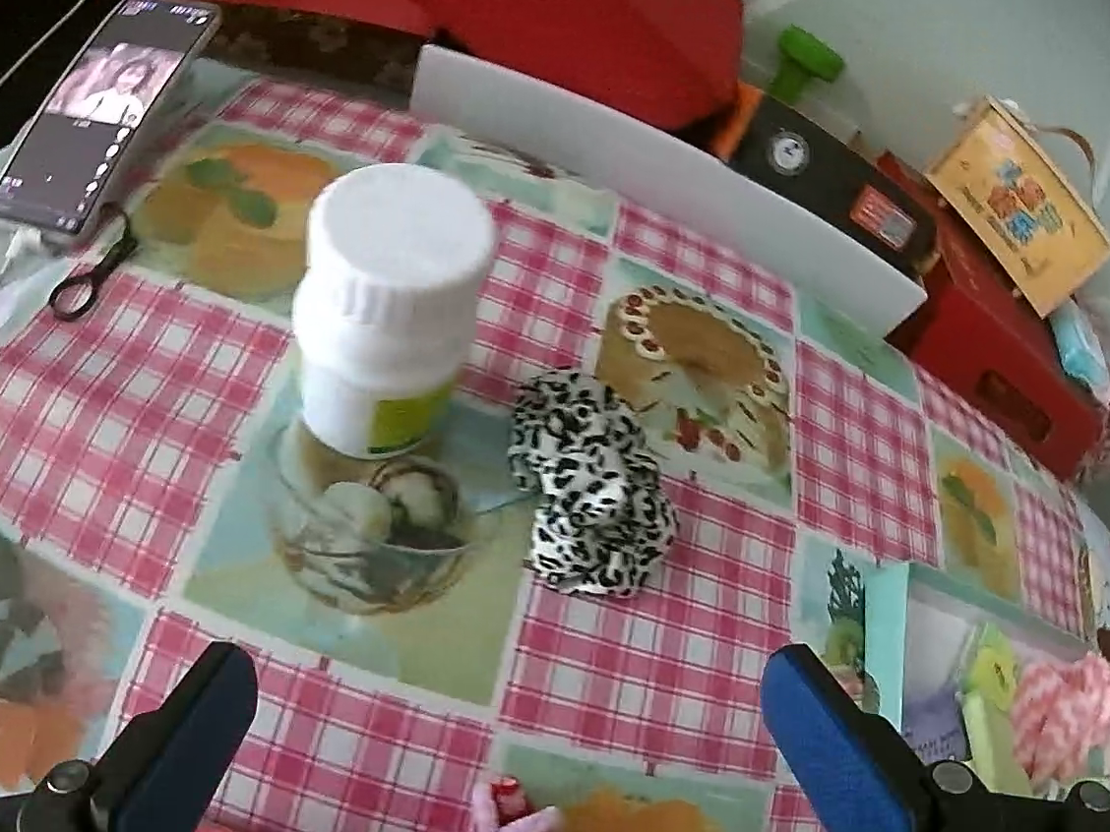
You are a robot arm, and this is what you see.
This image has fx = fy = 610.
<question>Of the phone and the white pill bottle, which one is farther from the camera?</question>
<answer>Of the white pill bottle and the phone, the one sitting further away is the phone.</answer>
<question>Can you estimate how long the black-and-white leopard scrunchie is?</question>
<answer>Measured along its longest side, the black-and-white leopard scrunchie is about 8.8 centimeters.</answer>
